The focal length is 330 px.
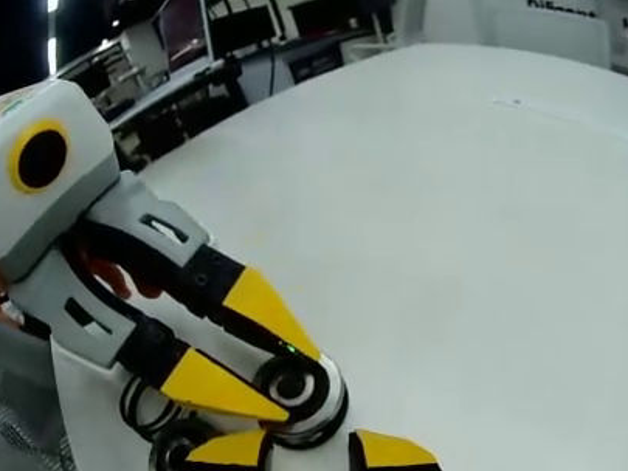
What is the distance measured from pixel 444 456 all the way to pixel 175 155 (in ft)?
1.805

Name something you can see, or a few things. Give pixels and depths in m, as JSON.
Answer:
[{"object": "small metal wheel", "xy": [296, 388], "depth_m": 0.124}]

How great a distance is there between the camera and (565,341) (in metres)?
0.121

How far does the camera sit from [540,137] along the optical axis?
0.279 meters

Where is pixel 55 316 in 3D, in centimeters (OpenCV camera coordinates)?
(-9.8, 2.8, 9.3)

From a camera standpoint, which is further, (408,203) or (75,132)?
(408,203)

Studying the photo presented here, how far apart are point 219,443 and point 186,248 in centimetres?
8.1

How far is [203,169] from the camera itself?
1.348 ft

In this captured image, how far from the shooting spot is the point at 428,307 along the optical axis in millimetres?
162

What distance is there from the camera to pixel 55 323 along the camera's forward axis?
0.301ft

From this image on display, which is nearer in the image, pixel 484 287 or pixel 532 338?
pixel 532 338

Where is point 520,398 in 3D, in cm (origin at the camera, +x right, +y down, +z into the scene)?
(9.1, 6.8, 10.9)

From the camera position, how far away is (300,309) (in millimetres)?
185

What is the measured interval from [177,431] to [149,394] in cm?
5.7

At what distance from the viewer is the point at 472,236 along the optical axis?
0.639 ft

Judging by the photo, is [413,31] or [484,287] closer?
[484,287]

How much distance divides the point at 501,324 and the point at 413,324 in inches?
1.84

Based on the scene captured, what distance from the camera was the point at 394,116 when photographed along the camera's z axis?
0.386 meters
